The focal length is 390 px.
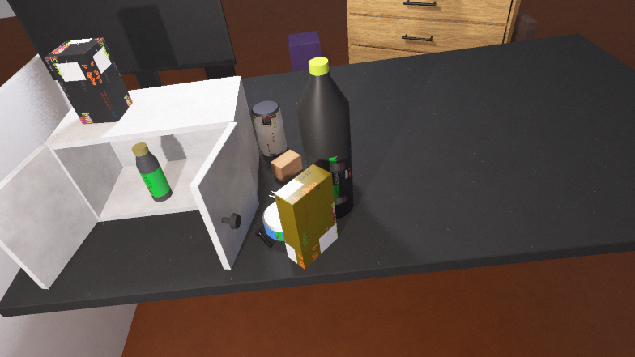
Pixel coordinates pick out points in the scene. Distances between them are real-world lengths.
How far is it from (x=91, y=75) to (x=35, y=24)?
509 mm

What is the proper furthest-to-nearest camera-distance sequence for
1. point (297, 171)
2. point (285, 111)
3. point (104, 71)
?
point (285, 111), point (297, 171), point (104, 71)

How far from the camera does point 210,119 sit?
70.2 centimetres

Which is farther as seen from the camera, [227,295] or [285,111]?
[227,295]

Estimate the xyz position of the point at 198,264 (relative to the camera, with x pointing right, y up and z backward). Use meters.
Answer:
(-0.224, -0.161, -0.720)

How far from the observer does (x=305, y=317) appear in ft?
4.310

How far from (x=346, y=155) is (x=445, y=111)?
0.454m

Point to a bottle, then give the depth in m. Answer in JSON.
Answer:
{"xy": [327, 132], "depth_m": 0.637}

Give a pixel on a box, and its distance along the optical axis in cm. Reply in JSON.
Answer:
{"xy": [90, 80], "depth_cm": 67.2}

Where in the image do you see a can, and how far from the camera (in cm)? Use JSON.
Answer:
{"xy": [269, 128], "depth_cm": 88.5}

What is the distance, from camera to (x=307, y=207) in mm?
616

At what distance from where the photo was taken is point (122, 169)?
94.5 cm

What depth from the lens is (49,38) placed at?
3.290 feet

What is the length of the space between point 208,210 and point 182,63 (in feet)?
1.956

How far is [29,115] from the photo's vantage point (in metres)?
0.973

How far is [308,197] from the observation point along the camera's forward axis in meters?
0.609

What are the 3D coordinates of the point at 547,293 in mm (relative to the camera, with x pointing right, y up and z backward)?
(750, -376, -1310)

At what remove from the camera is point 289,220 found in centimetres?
62.1

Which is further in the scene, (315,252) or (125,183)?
(125,183)

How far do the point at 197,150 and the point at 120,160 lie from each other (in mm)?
194
